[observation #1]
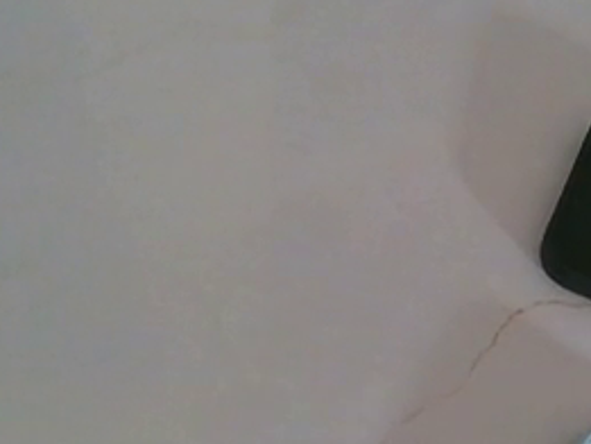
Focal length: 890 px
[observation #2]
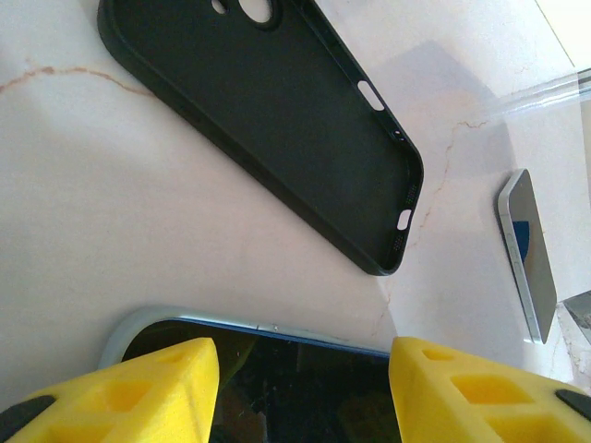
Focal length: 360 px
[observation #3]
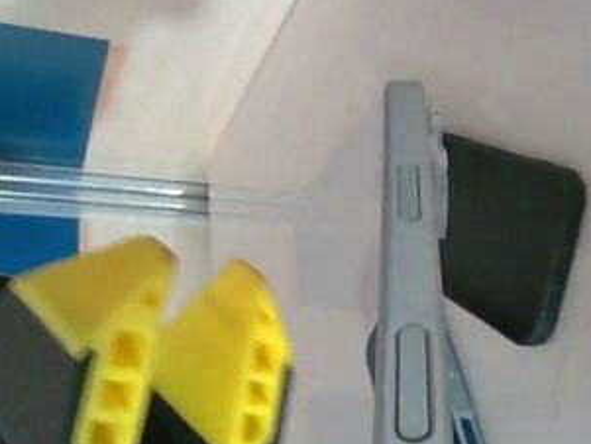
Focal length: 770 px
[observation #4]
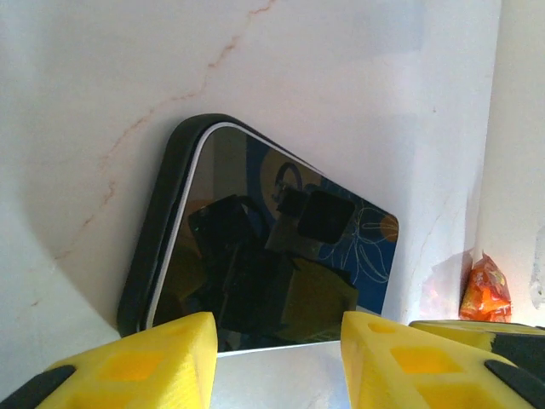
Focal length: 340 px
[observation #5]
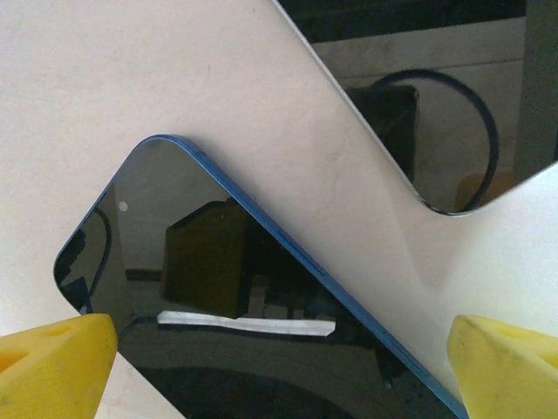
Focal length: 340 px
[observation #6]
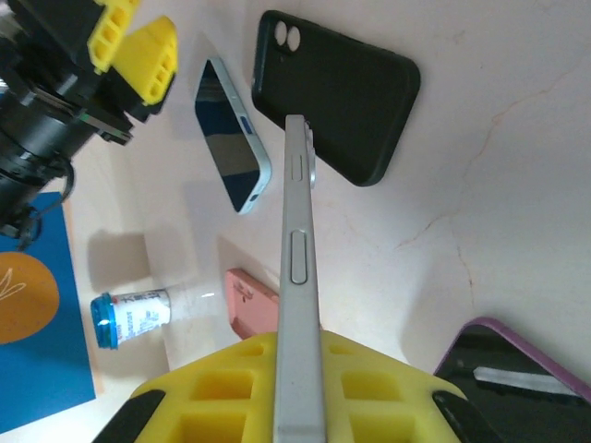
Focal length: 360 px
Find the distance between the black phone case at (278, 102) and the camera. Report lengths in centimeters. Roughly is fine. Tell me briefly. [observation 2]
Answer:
Somewhere near 14 cm.
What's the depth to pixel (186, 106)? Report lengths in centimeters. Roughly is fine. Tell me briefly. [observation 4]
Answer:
Roughly 10 cm.
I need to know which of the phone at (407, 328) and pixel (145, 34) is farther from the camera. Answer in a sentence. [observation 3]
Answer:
I think pixel (145, 34).
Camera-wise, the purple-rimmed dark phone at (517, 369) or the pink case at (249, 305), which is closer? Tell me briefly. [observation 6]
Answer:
Going with the purple-rimmed dark phone.
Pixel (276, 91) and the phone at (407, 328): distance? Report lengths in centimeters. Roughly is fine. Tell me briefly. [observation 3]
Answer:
Roughly 59 cm in a straight line.
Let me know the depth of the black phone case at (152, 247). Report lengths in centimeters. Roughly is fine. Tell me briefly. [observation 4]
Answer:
9 cm.
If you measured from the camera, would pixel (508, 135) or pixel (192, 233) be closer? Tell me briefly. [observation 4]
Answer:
Pixel (192, 233).
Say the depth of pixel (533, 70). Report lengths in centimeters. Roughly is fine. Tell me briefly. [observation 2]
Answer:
Depth: 41 cm.
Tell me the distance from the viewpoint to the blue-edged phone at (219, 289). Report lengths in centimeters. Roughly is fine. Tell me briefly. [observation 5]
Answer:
About 10 cm.
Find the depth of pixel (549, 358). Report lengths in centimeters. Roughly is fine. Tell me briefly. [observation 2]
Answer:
Estimated at 34 cm.
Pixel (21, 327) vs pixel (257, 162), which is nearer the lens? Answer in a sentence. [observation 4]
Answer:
Pixel (21, 327) is nearer the lens.
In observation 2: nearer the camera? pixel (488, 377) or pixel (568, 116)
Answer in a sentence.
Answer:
That would be pixel (488, 377).
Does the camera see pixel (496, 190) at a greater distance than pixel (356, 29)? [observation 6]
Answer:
no
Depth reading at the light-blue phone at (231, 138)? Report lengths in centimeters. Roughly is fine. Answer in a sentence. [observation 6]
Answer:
The camera is 34 cm from the light-blue phone at (231, 138).
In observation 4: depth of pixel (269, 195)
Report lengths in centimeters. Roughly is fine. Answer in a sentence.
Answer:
I'd estimate 12 cm.
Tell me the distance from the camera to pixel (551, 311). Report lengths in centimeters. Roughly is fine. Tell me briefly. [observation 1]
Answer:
27 cm.
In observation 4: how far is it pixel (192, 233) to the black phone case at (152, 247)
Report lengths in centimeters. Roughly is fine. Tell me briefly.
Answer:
approx 1 cm
